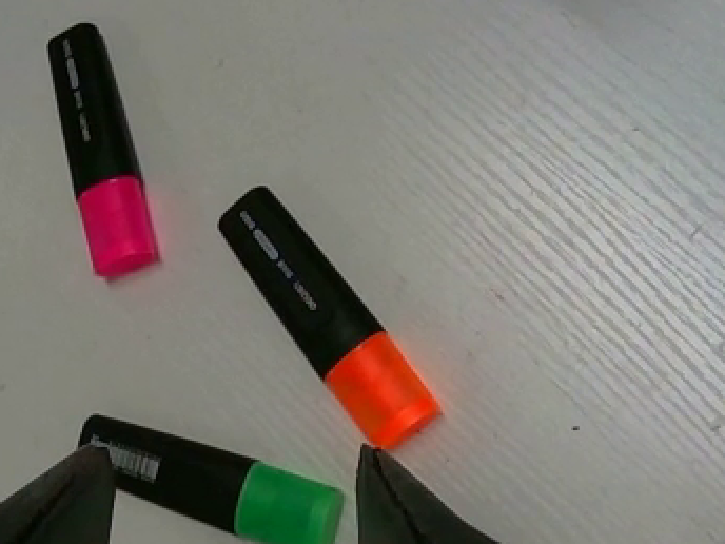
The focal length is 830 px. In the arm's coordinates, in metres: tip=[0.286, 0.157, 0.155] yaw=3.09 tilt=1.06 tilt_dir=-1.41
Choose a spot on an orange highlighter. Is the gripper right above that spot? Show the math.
Orange highlighter: at (336, 332)
Spot straight below the gripper: (401, 478)
Gap right in the picture ≈ -0.018 m
Gap up in the picture ≈ 0.049 m
Picture right, in the arm's axes = (cos(yaw), sin(yaw)) = (cos(3.09), sin(3.09)) = (-0.999, 0.052)
Picture up, in the arm's axes = (-sin(yaw), cos(yaw)) = (-0.052, -0.999)
Move = gap right × picture right + gap up × picture up = -0.018 × (-0.999, 0.052) + 0.049 × (-0.052, -0.999) = (0.015, -0.050) m
Goal = tip + move = (0.286, 0.157) + (0.015, -0.050) = (0.301, 0.107) m
Length of the move = √(0.015² + (-0.050)²) = 0.052 m
Lined up (within 0.02 m)? 0.052 ≥ 0.02, so no
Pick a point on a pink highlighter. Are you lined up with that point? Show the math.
Pink highlighter: at (102, 154)
Spot straight below the gripper: (401, 478)
Gap right in the picture ≈ -0.111 m
Gap up in the picture ≈ 0.124 m
Picture right, in the arm's axes = (cos(yaw), sin(yaw)) = (cos(3.09), sin(3.09)) = (-0.999, 0.052)
Picture up, in the arm's axes = (-sin(yaw), cos(yaw)) = (-0.052, -0.999)
Move = gap right × picture right + gap up × picture up = -0.111 × (-0.999, 0.052) + 0.124 × (-0.052, -0.999) = (0.104, -0.130) m
Goal = tip + move = (0.286, 0.157) + (0.104, -0.130) = (0.390, 0.027) m
Length of the move = √(0.104² + (-0.130)²) = 0.166 m
Lined up (within 0.02 m)? 0.166 ≥ 0.02, so no
